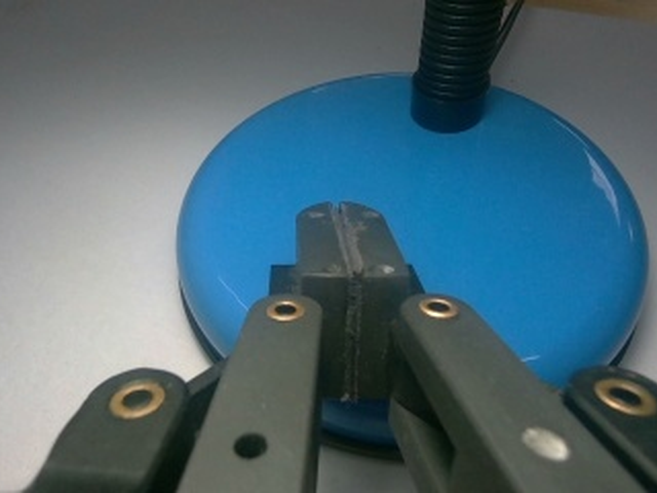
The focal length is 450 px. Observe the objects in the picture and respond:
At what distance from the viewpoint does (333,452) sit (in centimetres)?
11.2

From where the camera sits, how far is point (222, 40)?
0.850 ft

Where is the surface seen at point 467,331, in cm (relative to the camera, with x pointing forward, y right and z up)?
(6.7, 2.0, -1.3)

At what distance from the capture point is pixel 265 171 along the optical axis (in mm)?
143

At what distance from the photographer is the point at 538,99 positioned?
20.6cm

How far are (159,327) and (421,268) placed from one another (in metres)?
0.08

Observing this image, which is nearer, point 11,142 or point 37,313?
point 37,313

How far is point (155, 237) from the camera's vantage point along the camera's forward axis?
160 millimetres

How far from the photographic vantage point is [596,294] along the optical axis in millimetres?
113

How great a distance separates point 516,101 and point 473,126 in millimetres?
22

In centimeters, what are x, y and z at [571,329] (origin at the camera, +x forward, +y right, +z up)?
(10.8, 5.7, -2.0)

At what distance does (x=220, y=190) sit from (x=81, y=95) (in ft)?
0.47

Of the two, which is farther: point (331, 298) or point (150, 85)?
point (150, 85)

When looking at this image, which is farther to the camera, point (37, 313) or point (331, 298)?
point (37, 313)

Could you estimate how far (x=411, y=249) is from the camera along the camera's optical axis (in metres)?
0.12

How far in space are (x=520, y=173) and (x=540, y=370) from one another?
0.202ft

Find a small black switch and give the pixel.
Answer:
(282, 278)

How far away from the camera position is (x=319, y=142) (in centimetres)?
15.1
